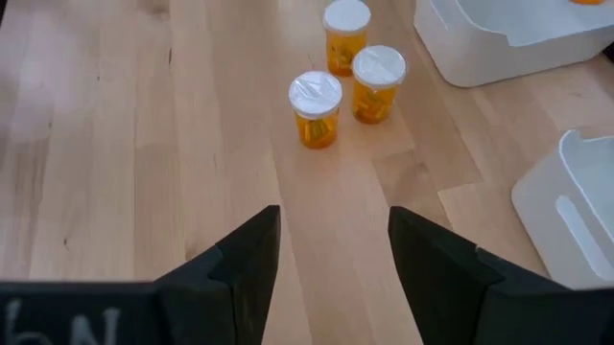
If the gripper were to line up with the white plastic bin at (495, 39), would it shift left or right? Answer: right
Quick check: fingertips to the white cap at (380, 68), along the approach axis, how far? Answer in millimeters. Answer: 182 mm
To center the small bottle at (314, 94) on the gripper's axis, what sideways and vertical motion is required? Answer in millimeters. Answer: left: 6 mm and up: 26 mm
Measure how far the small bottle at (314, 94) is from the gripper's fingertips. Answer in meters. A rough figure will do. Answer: 0.17 m
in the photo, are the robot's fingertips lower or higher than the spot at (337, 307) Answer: higher
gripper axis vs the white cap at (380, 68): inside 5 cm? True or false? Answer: false
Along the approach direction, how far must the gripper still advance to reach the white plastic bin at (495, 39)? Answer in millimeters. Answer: 197 mm
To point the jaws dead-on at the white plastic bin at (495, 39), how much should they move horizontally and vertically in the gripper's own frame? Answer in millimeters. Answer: right: 152 mm and up: 70 mm
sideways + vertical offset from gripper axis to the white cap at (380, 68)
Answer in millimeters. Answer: right: 50 mm and up: 46 mm
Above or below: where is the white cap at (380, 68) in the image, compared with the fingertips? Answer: above
